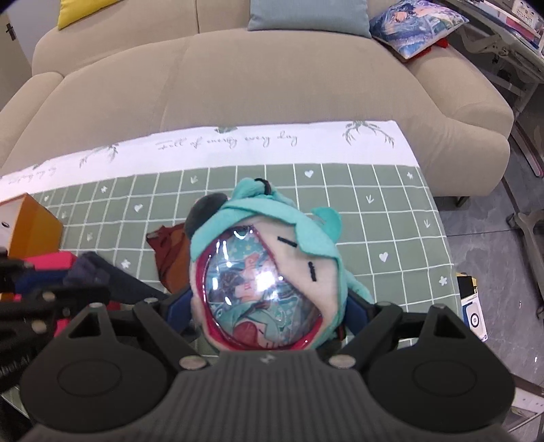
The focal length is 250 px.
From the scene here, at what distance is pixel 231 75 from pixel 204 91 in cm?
8.5

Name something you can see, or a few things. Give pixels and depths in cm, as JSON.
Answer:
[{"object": "teal plush toy", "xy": [268, 272], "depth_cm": 12.9}, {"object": "beige sofa", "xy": [272, 78], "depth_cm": 53.5}]

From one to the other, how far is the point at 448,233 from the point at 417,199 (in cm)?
59.8

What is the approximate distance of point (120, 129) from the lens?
1.638 ft

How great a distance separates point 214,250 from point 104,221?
0.35 meters

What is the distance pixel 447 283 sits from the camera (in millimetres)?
310

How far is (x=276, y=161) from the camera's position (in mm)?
418

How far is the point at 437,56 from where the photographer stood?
0.56 m

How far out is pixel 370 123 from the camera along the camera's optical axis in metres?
0.47

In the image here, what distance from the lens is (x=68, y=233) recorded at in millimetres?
365

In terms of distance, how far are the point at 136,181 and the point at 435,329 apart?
465 millimetres

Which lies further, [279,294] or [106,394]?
[279,294]

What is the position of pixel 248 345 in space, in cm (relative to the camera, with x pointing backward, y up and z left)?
(-11.4, -5.6, 1.0)

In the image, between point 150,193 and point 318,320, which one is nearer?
point 318,320

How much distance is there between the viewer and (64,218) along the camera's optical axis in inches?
15.00

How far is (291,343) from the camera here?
11.5 centimetres

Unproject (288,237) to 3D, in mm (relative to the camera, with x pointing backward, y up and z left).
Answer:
(-129, -4, -10)

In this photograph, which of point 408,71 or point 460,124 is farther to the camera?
point 408,71
